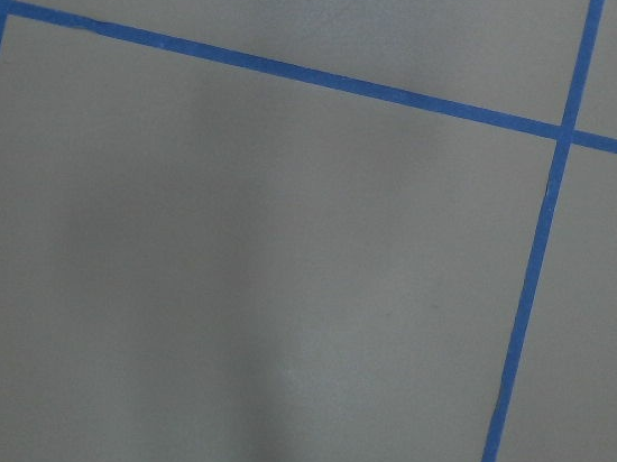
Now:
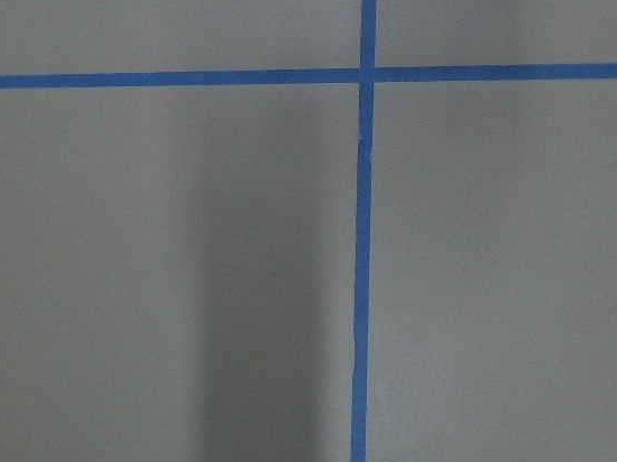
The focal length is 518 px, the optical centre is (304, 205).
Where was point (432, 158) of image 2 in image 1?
[608, 226]
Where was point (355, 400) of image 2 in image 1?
[489, 441]
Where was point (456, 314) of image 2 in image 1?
[597, 374]
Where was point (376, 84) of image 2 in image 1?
[573, 145]
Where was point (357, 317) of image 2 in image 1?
[508, 363]
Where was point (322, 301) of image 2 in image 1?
[478, 341]
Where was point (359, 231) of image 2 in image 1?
[527, 281]
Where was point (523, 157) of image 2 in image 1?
out of view
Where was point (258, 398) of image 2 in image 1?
[394, 427]
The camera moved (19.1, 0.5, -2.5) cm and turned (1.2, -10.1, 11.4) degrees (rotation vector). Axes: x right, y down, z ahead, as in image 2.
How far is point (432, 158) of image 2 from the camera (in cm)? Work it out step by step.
Same point in image 1: (608, 226)
Lens distortion: small
Without the rotation = (608, 226) rotated by (-1.2, 10.1, -11.4) degrees = (745, 162)
Disparity in x = 745 - 432 = 313 px
Pixels from centre = 745 - 304 = 441 px
Depth = (focal length * move right - pixels from centre * move ahead) / disparity = (518 * 19.1 - 441 * (-2.5)) / 313 = (9893.8 - (-1102.5)) / 313 = 10996.3 / 313 = 35.1 cm
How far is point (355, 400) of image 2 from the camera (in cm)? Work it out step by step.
Same point in image 1: (489, 441)
Lens distortion: small
Without the rotation = (489, 441) rotated by (-1.2, 10.1, -11.4) degrees = (653, 422)
Disparity in x = 653 - 355 = 298 px
Pixels from centre = 653 - 304 = 349 px
Depth = (focal length * move right - pixels from centre * move ahead) / disparity = (518 * 19.1 - 349 * (-2.5)) / 298 = (9893.8 - (-872.5)) / 298 = 10766.3 / 298 = 36.1 cm
